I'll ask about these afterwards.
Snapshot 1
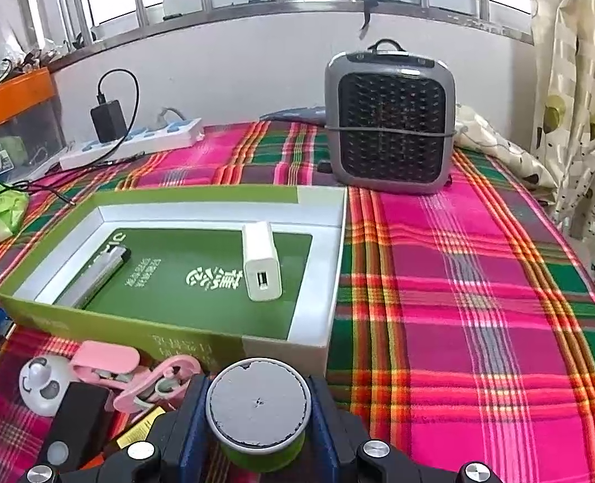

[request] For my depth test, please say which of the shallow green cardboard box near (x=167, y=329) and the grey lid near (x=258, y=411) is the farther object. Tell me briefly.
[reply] The shallow green cardboard box lies farther out.
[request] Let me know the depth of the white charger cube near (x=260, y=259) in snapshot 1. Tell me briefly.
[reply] Roughly 19.4 cm from the viewpoint.
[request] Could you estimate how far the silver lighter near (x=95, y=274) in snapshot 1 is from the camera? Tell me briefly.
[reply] 22.7 cm, roughly.
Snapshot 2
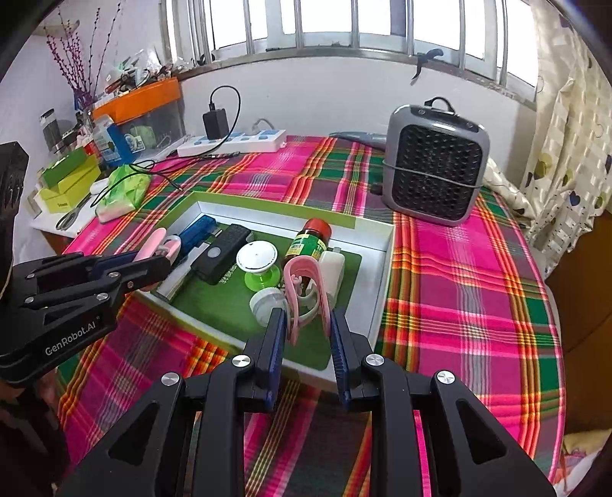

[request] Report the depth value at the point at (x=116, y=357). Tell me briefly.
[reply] 15.4 cm.
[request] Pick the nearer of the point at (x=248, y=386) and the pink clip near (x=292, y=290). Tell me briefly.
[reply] Looks like the point at (x=248, y=386).
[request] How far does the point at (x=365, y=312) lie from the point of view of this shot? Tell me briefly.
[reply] 18.4 cm or so.
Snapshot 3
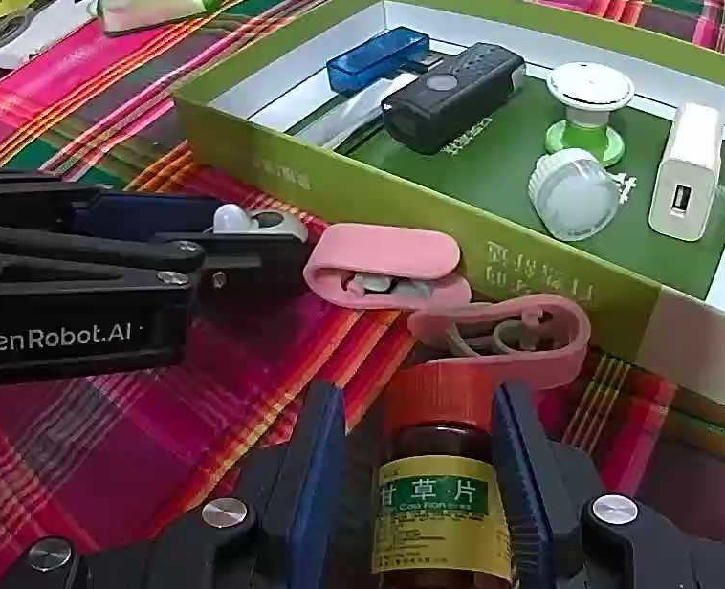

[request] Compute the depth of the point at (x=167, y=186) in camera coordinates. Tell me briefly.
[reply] About 24.6 cm from the camera.
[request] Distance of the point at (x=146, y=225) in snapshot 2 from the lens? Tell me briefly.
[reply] The point at (x=146, y=225) in snapshot 2 sits about 29.0 cm away.
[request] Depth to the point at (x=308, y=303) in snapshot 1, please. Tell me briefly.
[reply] The camera is 20.8 cm from the point at (x=308, y=303) in snapshot 1.
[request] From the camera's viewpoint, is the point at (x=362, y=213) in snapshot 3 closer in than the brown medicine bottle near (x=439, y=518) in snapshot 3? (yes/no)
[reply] no
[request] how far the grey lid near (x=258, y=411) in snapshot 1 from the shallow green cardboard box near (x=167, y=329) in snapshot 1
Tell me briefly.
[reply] ~7.7 cm
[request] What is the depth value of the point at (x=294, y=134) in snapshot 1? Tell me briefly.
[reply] Its depth is about 49.0 cm.
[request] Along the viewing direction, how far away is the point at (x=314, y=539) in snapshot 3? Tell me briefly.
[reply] 8.4 cm.
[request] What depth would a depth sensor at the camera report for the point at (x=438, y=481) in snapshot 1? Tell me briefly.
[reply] Its depth is about 6.5 cm.
